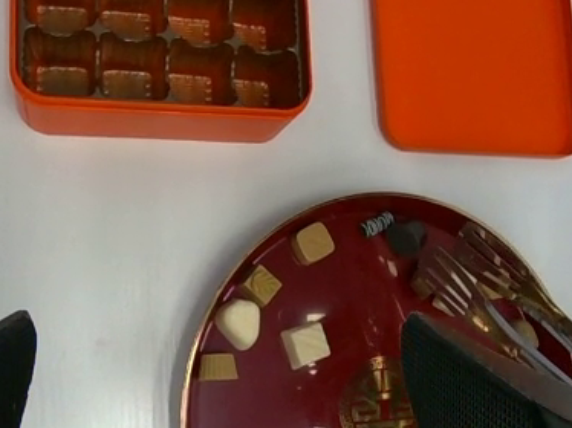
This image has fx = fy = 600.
Quick one: in the image, is the orange box at pixel (143,35) down or up from the gold emblem at pixel (377,413)?

up

I need the image direction: is the dark red plate at pixel (323,413) up or down from the orange box at pixel (143,35) in this shot?

down

Determine whether the gold emblem at pixel (377,413) lies to the left or right of the gripper fingers in image coordinates.

right

To be horizontally centred in the wrist-camera photo, does the orange box at pixel (143,35) need to move right or left?

right

If the robot picked up the dark red plate at pixel (323,413), which horizontal direction would it need to carry it to reach the orange box at pixel (143,35)?

left

